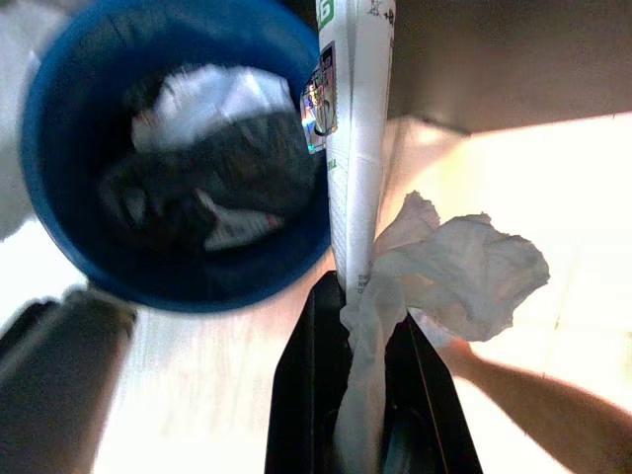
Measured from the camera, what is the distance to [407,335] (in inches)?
2.88

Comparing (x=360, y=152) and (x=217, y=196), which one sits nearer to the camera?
(x=360, y=152)

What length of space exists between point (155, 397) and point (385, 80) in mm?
652

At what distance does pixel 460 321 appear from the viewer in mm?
95

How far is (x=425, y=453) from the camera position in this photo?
61mm

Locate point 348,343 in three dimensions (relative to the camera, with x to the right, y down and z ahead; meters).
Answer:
(0.006, 0.020, 0.071)

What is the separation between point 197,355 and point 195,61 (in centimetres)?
41.3

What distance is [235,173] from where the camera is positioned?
1.316 feet

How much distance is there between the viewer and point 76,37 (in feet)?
1.027

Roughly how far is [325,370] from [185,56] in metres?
0.431

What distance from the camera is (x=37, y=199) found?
0.954ft

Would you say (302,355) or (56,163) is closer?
(302,355)

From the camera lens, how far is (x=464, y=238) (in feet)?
0.329

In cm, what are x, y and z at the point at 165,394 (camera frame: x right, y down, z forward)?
(-23.0, 24.8, 60.9)

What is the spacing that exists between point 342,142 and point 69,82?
1.120ft

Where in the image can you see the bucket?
(59, 227)

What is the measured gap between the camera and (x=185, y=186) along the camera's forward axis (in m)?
0.395
